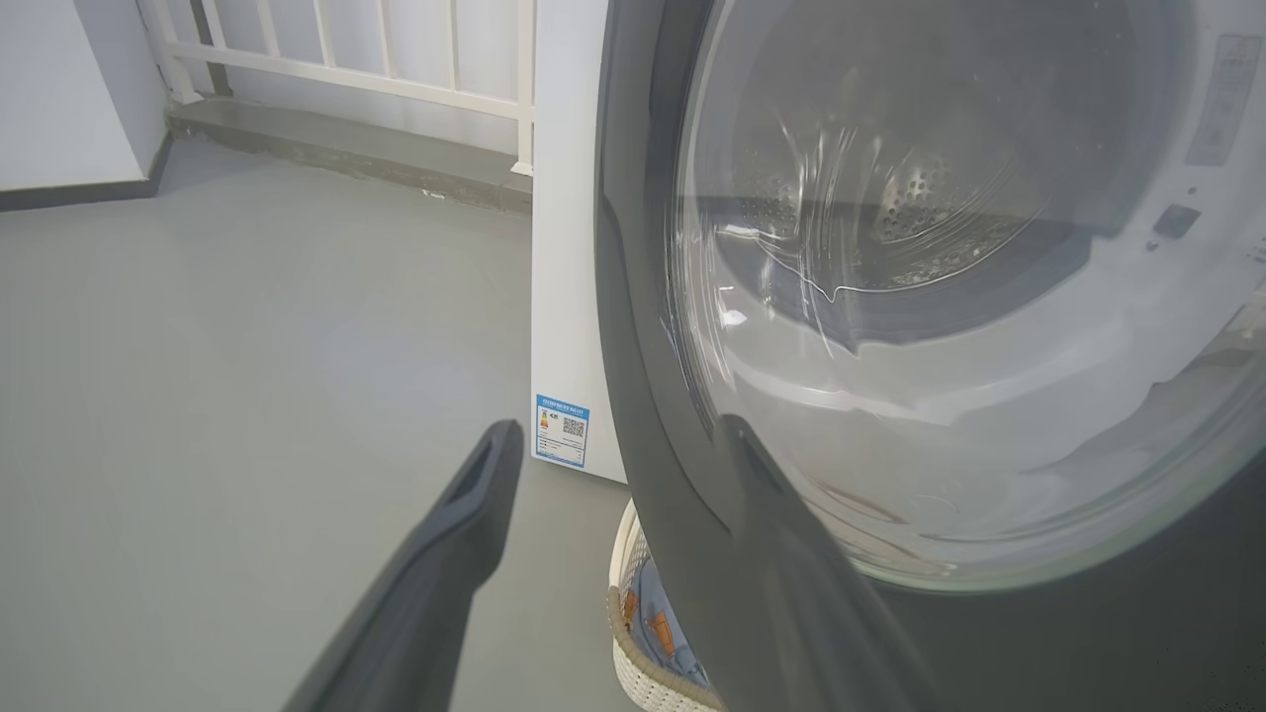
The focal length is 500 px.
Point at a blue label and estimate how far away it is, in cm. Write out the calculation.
Pixel: (560, 429)
Opposite edges: (536, 429), (587, 434)
Span in the image = sqrt((587 - 536)^2 + (434 - 429)^2) = 51 px
Real span: about 6.4 cm
Depth = focal length * real span / span in the image = 500 * 6.4 / 51 = 62.7 cm
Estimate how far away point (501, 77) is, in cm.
108.4
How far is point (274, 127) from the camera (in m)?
1.183
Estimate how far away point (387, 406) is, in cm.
67.1
